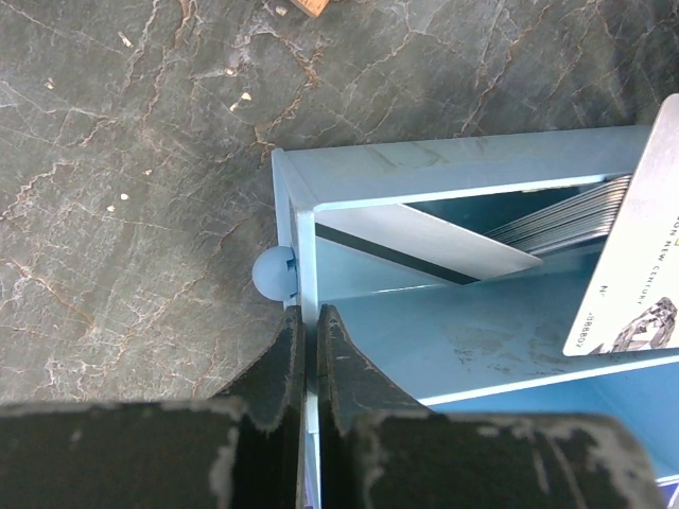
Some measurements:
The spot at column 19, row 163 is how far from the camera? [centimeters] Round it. I'd estimate 16 centimeters.
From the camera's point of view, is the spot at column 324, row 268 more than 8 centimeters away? Yes
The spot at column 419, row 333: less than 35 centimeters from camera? Yes
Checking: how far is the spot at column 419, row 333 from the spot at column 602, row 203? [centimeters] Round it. My estimate is 8 centimeters.
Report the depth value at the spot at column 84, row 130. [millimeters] Maybe 160 millimeters.
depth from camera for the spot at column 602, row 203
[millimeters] Approximately 160 millimeters.
